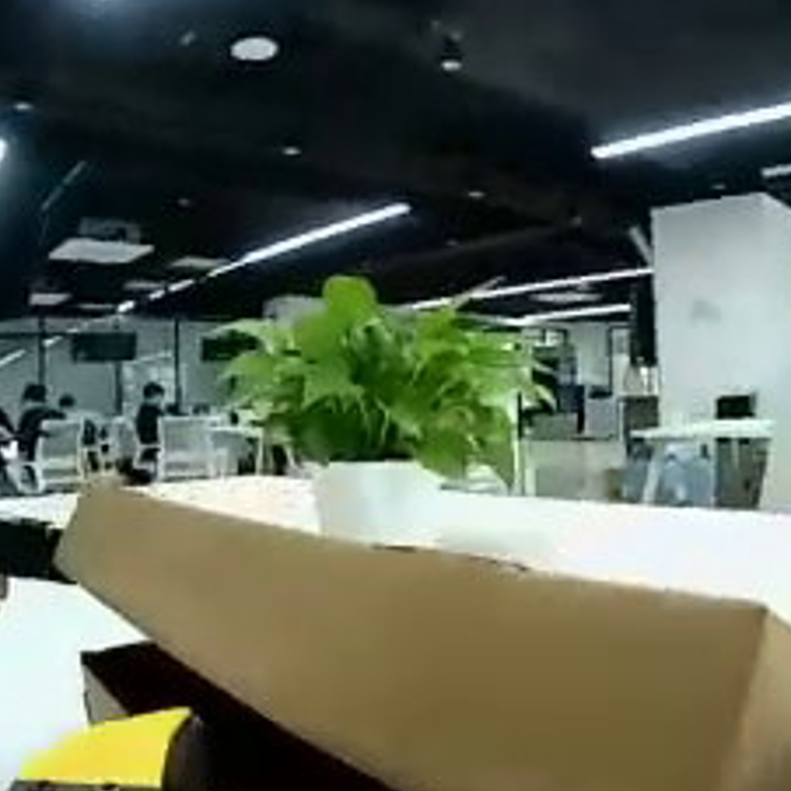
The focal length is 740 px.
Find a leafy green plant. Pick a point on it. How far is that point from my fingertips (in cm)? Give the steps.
Where the fingertips would meet: at (559, 696), depth ≈ 12.8 cm
Leafy green plant: at (351, 383), depth ≈ 76.8 cm
Ahead = object depth − fingertip depth = 76.8 − 12.8 = 64.0 cm
Right of the fingertips ≈ -16.6 cm
Down from the fingertips ≈ -6.9 cm
Straight-line distance = √(ahead² + right² + down²) = √(64.0² + (-16.6)² + (-6.9)²) = 66.5 cm
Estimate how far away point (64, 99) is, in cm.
316.5
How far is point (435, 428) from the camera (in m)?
0.79
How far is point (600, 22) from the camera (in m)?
2.99
